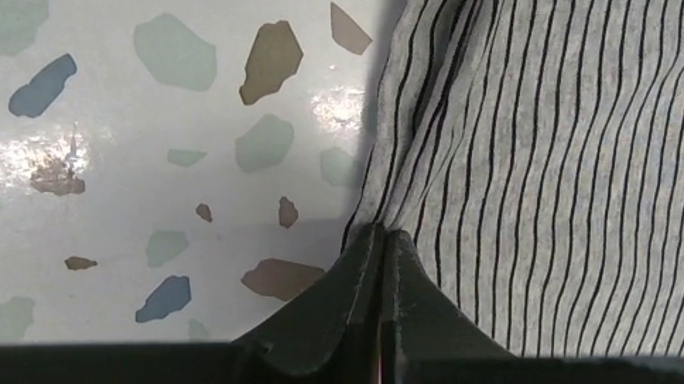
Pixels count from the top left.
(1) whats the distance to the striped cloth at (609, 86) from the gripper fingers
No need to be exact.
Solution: 8 centimetres.
